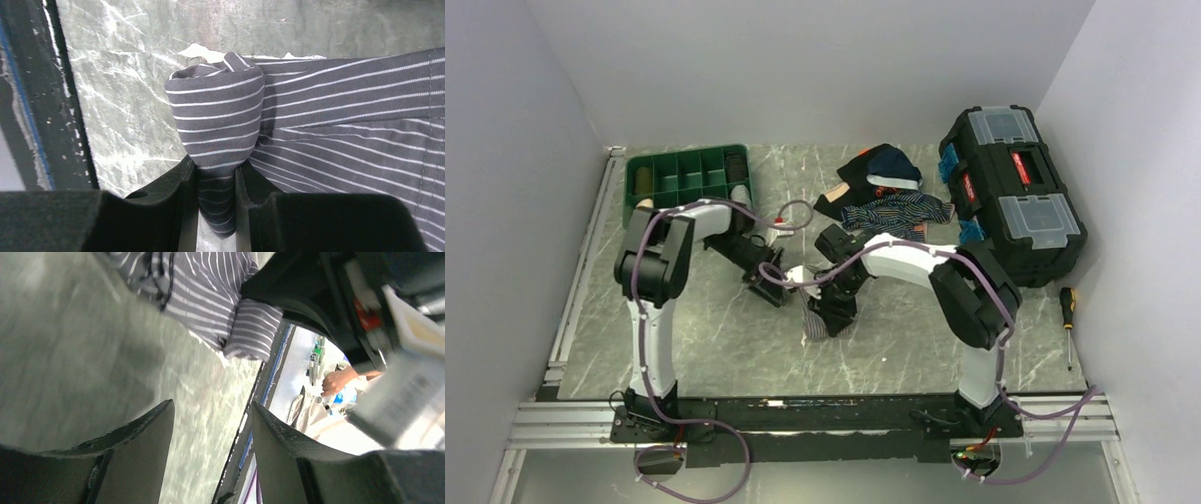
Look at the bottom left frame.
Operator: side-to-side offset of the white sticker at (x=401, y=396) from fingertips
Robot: 82mm right
